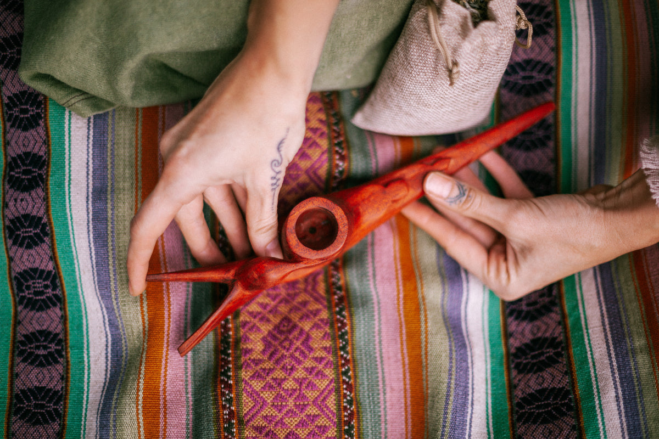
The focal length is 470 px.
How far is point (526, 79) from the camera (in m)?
0.40
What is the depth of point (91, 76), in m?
0.30
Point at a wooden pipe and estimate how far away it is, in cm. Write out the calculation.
Location: (337, 224)
Endpoints: (179, 349), (551, 102)
Size in the image = sqrt((551 - 179)^2 + (349 - 102)^2) = 447 px
True size: about 28.0 cm
Distance from the camera = focal length * true size / size in the image = 470 * 28.0 / 447 = 29.4 cm
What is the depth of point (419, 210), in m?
0.36
